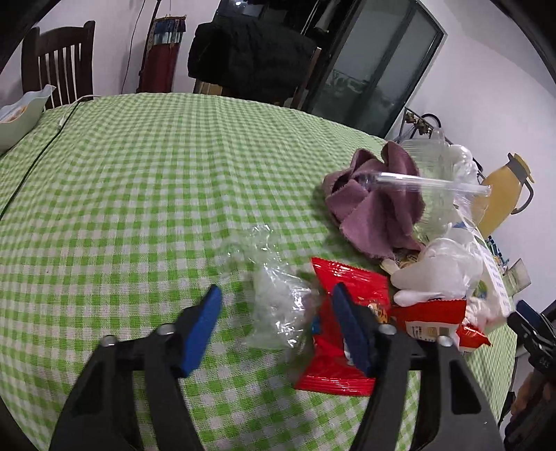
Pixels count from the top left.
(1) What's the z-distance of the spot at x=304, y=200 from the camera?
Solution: 8.1 in
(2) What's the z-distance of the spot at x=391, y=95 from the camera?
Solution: 73.9 in
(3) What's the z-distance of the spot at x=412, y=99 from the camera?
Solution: 73.5 in
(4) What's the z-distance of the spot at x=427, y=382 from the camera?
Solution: 1.9 in
